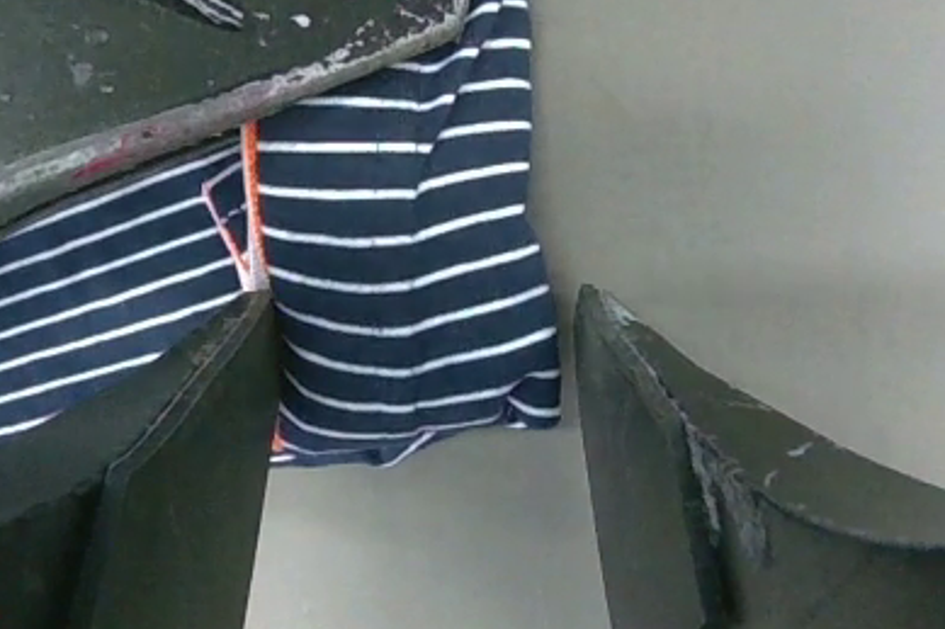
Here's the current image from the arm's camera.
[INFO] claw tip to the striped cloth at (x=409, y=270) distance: 0.008 meters
